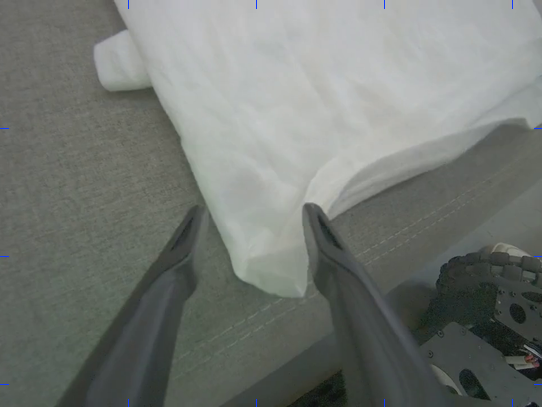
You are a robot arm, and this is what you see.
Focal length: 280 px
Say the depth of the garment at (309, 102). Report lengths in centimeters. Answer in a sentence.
The estimated depth of the garment at (309, 102) from the camera is 15.1 cm.

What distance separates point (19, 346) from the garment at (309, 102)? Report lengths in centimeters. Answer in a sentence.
A string stretched from point (19, 346) to the garment at (309, 102) would measure 16.7 cm.

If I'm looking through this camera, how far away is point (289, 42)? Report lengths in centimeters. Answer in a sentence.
Point (289, 42) lies at roughly 15.7 cm from the camera.

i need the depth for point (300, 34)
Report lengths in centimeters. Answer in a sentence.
In this image, the depth of point (300, 34) is roughly 16.2 cm.

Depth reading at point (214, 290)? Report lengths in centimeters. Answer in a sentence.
From where the picture was taken, point (214, 290) is about 12.5 cm away.

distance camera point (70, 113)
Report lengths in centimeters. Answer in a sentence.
Seen from the camera, point (70, 113) lies at a depth of 11.8 cm.

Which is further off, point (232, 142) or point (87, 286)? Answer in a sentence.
Of point (232, 142) and point (87, 286), the one sitting further away is point (232, 142).

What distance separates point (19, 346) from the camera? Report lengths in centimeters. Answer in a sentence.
The distance from the camera to point (19, 346) is 9.0 cm.

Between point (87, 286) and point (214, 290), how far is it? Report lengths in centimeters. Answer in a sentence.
Point (214, 290) and point (87, 286) are 5.2 cm apart.

